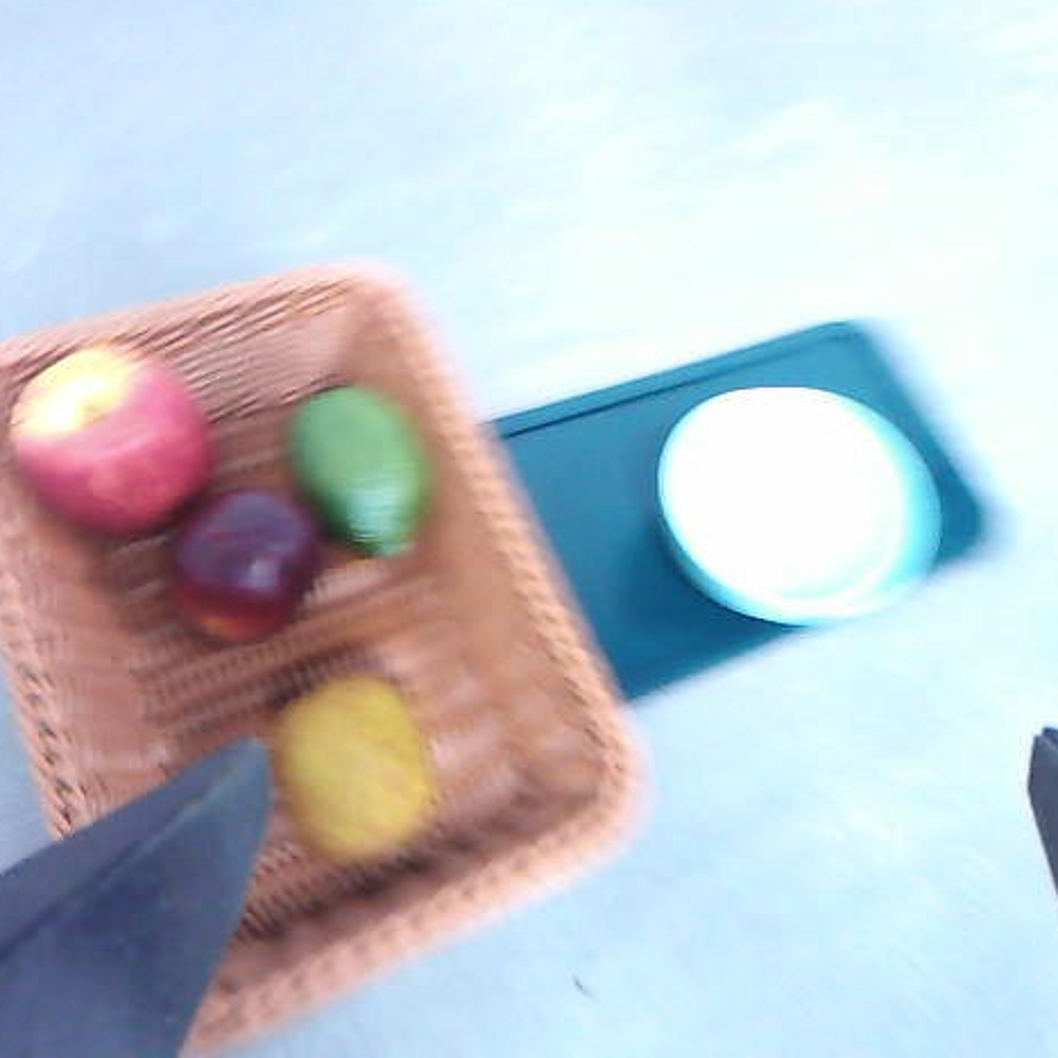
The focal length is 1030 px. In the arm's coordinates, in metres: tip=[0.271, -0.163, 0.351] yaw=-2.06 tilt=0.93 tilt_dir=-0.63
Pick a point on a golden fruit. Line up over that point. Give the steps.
Golden fruit: pixel (354, 766)
Going straight down, the gripper lands at: (500, 1037)
Gap right in the image ≈ -0.064 m
Gap up in the image ≈ 0.084 m
Image right, in the arm's axes = (cos(yaw), sin(yaw)) = (cos(-2.06), sin(-2.06)) = (-0.470, -0.883)
Image up, in the arm's axes = (-sin(yaw), cos(yaw)) = (0.883, -0.470)
Move = gap right * image right + gap up * image up = -0.064 * (-0.470, -0.883) + 0.084 * (0.883, -0.470) = (0.104, 0.017) m
Target = tip + move = (0.271, -0.163) + (0.104, 0.017) = (0.375, -0.146) m
Length of the move = sqrt(0.104^2 + 0.017^2) = 0.105 m
Lined up already (within 0.02 m)? 0.105 >= 0.02, so no
